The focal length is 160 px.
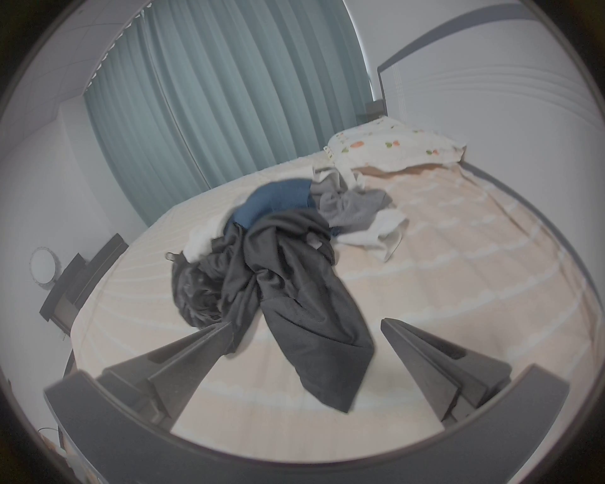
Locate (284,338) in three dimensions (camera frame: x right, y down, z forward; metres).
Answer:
(-0.021, 0.116, 0.178)

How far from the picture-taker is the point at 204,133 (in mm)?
1212

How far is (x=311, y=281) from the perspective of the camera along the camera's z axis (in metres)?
0.20

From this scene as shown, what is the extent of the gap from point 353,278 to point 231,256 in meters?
0.19

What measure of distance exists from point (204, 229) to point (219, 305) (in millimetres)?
165

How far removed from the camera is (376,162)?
1.378 ft

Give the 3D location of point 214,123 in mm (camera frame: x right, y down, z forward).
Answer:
(-784, -1067, 1154)

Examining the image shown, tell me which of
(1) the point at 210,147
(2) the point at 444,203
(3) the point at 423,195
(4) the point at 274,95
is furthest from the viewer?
(1) the point at 210,147

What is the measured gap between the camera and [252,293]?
0.756 ft

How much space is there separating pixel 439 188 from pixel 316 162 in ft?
1.95

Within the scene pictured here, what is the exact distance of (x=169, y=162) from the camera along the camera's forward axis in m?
1.39

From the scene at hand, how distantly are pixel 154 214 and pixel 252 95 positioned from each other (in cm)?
214.1

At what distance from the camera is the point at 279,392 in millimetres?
137

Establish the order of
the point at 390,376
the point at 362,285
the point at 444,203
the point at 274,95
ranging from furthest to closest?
1. the point at 274,95
2. the point at 444,203
3. the point at 362,285
4. the point at 390,376

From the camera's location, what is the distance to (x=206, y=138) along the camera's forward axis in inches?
49.19

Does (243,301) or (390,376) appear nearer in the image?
(390,376)

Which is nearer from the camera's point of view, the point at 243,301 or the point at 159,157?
the point at 243,301

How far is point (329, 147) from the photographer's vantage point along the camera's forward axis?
0.84m

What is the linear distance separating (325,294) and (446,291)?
6.19 inches

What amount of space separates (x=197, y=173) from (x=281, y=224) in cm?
177.8

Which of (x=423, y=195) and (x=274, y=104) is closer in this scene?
(x=423, y=195)

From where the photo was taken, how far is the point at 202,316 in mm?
220

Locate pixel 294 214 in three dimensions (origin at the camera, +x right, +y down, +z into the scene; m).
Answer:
(-0.011, -0.042, 0.247)
